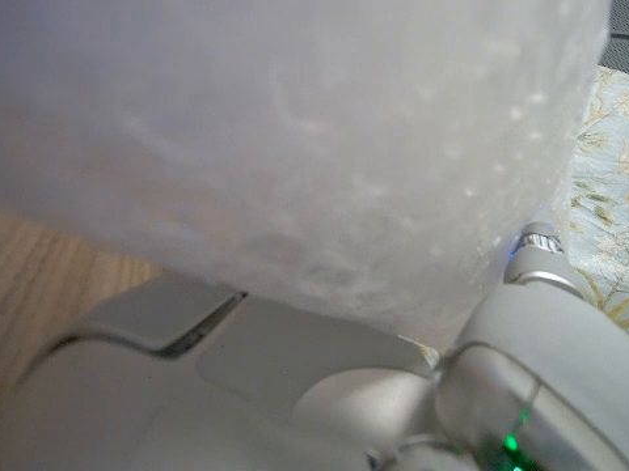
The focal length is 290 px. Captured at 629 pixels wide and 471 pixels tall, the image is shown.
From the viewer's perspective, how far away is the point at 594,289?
40.3 centimetres

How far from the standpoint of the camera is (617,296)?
0.38m

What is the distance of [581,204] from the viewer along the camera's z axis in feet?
1.62

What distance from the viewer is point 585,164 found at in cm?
53.2

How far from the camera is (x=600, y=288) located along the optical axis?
0.40 meters

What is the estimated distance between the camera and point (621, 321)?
36.8 centimetres

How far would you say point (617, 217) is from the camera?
1.478ft

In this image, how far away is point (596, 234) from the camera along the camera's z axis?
1.476ft

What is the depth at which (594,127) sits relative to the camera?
562 millimetres
